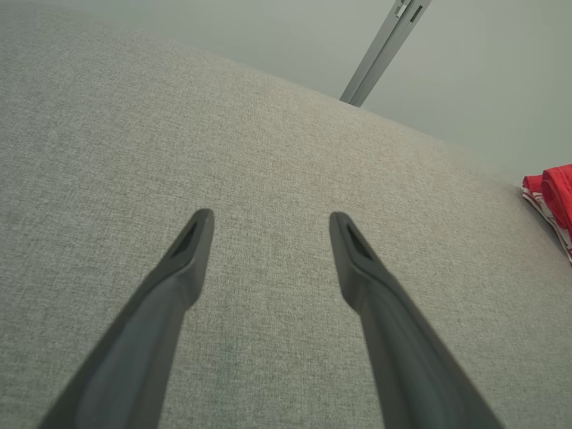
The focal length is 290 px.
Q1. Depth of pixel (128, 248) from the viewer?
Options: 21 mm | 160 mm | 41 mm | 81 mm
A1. 160 mm

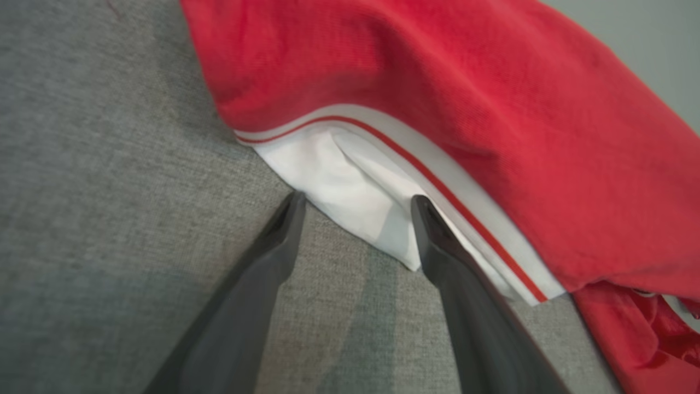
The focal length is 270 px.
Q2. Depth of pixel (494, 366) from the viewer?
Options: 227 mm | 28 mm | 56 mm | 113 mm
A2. 56 mm

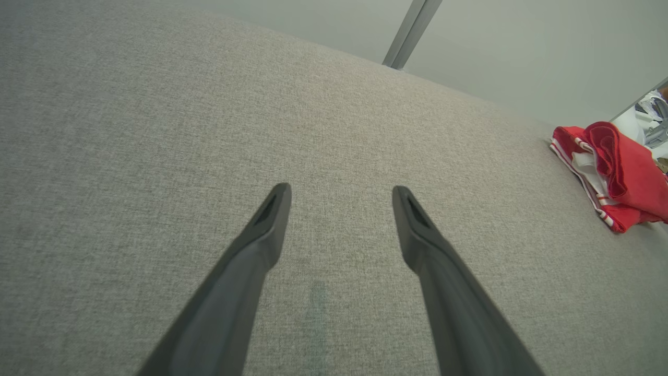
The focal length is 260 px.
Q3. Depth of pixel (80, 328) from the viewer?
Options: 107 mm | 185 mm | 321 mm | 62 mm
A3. 107 mm

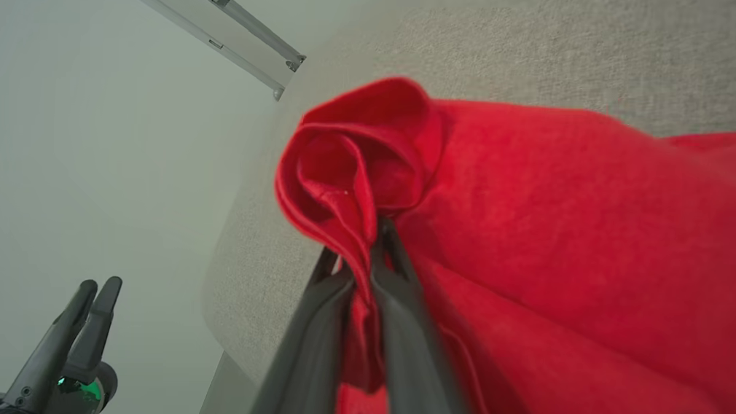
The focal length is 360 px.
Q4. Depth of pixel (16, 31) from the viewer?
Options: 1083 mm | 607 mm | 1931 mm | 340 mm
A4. 607 mm

